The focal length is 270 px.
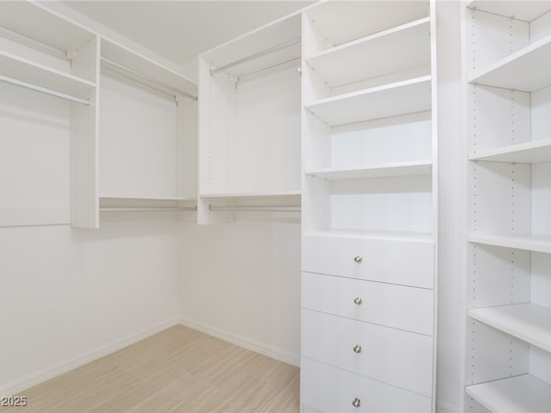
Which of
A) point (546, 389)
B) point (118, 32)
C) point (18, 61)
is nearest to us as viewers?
point (546, 389)

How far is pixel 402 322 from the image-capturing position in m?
1.26

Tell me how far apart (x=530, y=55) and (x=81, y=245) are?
2742 millimetres

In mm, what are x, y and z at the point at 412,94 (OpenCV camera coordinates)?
(699, -570, 1363)

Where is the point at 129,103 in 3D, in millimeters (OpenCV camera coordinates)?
(-1235, -876, 2336)

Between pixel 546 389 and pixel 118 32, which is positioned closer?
pixel 546 389

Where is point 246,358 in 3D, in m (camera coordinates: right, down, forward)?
(-0.22, 1.20, 2.16)

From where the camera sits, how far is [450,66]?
5.03ft

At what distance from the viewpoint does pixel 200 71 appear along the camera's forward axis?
2057 mm

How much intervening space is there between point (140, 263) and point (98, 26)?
6.33ft

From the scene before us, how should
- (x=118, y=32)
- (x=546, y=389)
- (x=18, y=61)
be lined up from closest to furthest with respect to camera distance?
(x=546, y=389)
(x=18, y=61)
(x=118, y=32)

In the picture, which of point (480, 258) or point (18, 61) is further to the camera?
point (18, 61)

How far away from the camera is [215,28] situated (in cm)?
218

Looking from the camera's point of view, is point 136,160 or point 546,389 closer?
point 546,389

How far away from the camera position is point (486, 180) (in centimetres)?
118

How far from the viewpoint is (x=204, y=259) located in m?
2.60

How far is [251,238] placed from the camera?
2.31m

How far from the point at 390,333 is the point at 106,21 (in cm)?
287

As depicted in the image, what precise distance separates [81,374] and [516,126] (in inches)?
118

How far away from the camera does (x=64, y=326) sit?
77.7 inches

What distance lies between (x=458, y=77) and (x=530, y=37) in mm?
320

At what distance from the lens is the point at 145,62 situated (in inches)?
81.8

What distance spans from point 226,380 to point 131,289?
114 centimetres
